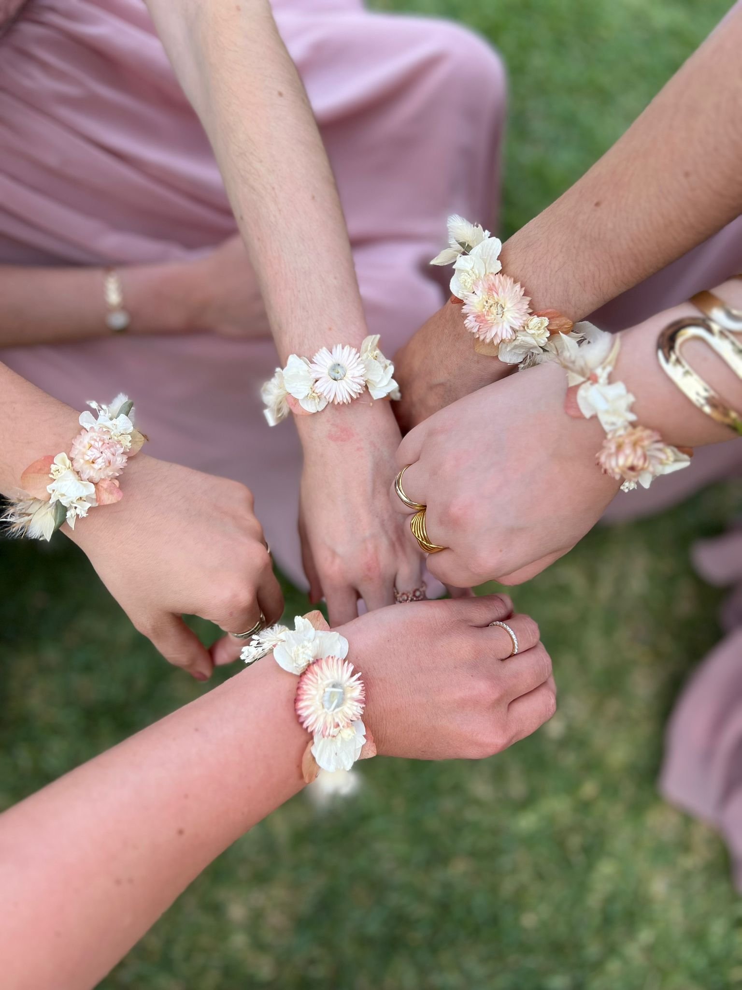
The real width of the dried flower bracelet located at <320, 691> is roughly 3.4 centimeters.
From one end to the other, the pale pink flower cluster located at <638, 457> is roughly 4.4 centimeters.
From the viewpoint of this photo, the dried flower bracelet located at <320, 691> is 47.2 centimeters away.
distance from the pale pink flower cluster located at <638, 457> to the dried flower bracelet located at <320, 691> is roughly 18.9 centimeters
